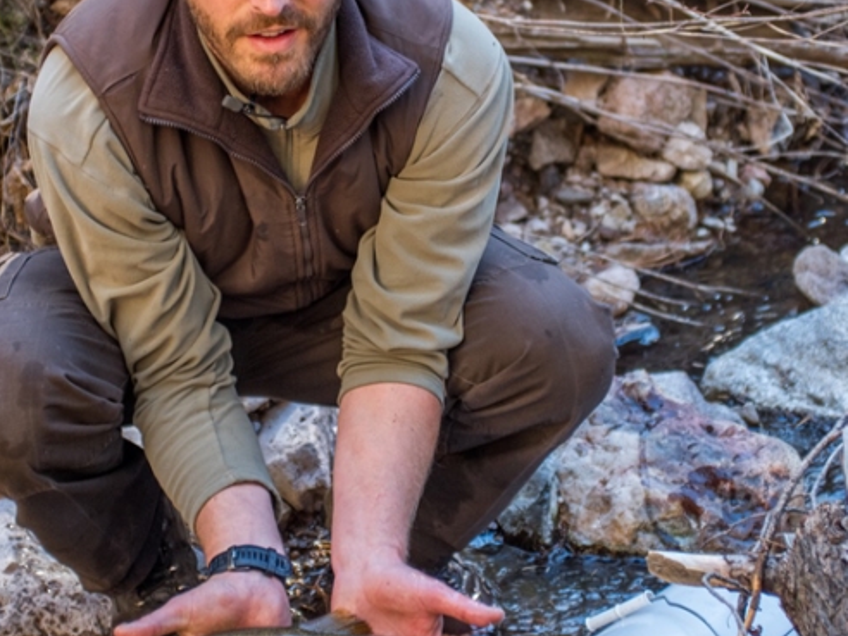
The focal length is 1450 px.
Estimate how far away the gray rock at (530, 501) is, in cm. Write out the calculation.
Edge pixels: (553, 456), (498, 526)
Physical size ~ 23.9 cm
Size in pixels = sqrt((553 - 498)**2 + (526 - 456)**2) = 89 px
Depth = focal length * physical size / size in pixels = 1450 * 23.9 / 89 = 389.4 cm
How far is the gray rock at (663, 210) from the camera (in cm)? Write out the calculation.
Edge pixels: (632, 209), (697, 209)
Physical size ~ 24.4 cm
Size in pixels = 697 - 632 = 65 px
Depth = focal length * physical size / size in pixels = 1450 * 24.4 / 65 = 544.3 cm
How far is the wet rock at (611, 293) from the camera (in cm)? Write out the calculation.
Edge pixels: (594, 300), (636, 271)
Physical size ~ 17.4 cm
Size in pixels = sqrt((636 - 594)**2 + (300 - 271)**2) = 51 px
Depth = focal length * physical size / size in pixels = 1450 * 17.4 / 51 = 494.7 cm
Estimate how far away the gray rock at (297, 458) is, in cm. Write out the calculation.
Edge pixels: (297, 403), (298, 512)
Physical size ~ 29.6 cm
Size in pixels = sqrt((298 - 297)**2 + (512 - 403)**2) = 109 px
Depth = focal length * physical size / size in pixels = 1450 * 29.6 / 109 = 393.8 cm
